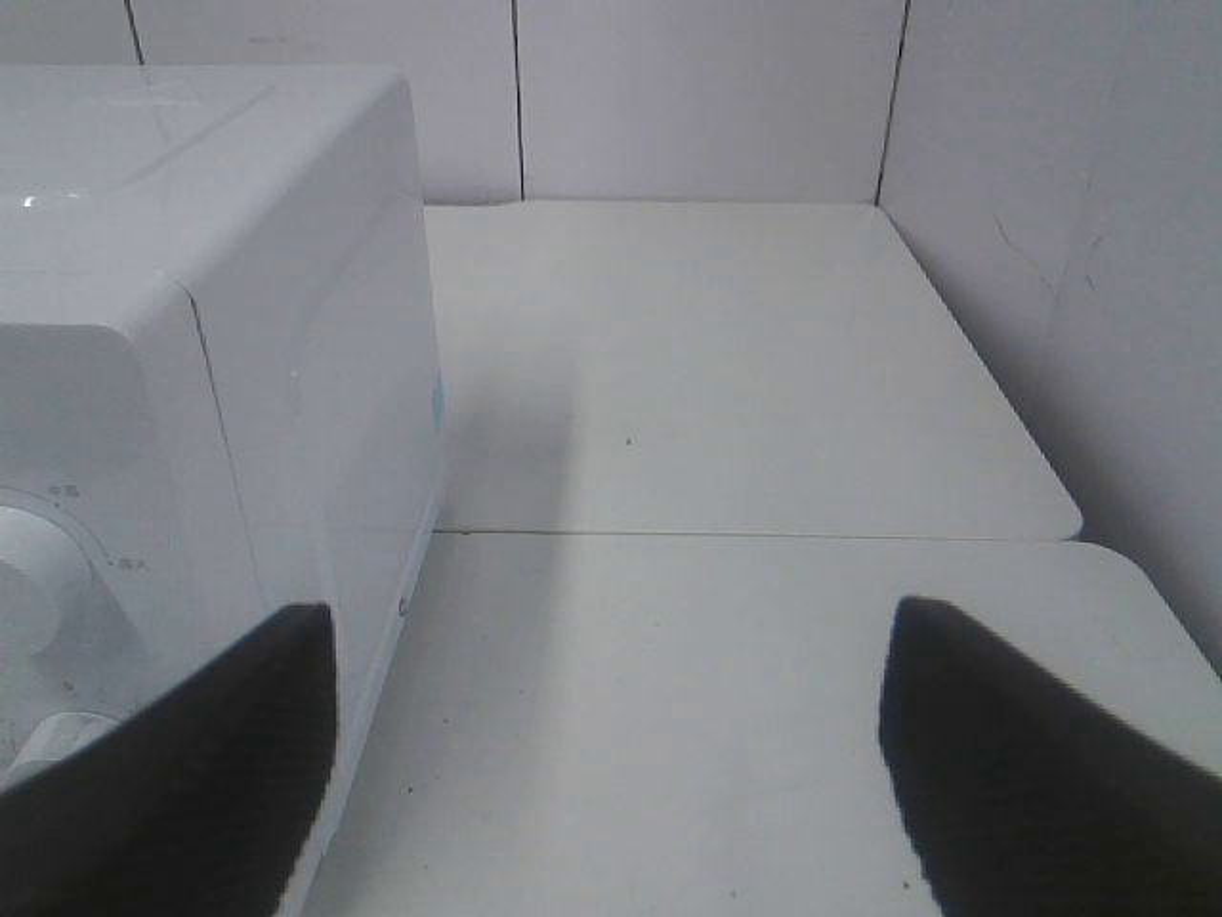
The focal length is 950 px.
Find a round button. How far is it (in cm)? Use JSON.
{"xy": [44, 568], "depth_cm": 24.1}
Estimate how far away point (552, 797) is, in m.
0.411
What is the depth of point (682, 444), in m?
0.657
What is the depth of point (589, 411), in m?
0.693
